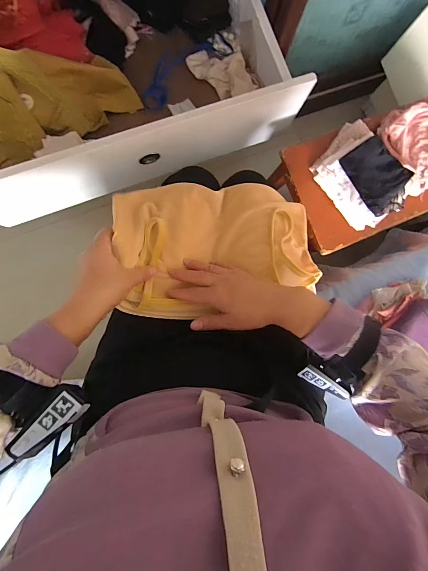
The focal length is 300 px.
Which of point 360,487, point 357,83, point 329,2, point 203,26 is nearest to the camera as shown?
point 360,487

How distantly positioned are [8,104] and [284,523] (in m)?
0.685

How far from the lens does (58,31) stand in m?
0.520

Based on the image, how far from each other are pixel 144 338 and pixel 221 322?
0.151m

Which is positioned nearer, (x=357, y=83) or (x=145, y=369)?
(x=145, y=369)

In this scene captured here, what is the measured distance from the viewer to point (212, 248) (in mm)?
465

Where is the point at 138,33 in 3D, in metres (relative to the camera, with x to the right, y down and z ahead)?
(-0.156, -0.529, 0.601)

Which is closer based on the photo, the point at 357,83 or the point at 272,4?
the point at 272,4

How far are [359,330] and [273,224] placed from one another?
0.195 m

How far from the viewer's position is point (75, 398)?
0.314 meters

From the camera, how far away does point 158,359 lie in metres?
0.476

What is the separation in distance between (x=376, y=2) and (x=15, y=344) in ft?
2.849

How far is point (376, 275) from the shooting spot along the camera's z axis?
0.552 metres

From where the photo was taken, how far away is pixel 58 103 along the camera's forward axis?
0.546 m

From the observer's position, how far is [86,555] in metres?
0.164

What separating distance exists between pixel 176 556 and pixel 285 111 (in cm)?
61.6

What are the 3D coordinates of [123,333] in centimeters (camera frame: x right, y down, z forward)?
(-13.3, 6.8, 47.1)

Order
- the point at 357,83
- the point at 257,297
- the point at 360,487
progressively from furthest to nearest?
the point at 357,83
the point at 257,297
the point at 360,487

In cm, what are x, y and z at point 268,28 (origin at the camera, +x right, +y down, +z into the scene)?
(9.9, -46.6, 50.3)

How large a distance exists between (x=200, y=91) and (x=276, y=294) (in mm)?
497

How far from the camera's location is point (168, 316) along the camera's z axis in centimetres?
40.5

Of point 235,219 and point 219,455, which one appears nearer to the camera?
point 219,455

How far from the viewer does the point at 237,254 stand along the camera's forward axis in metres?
0.453
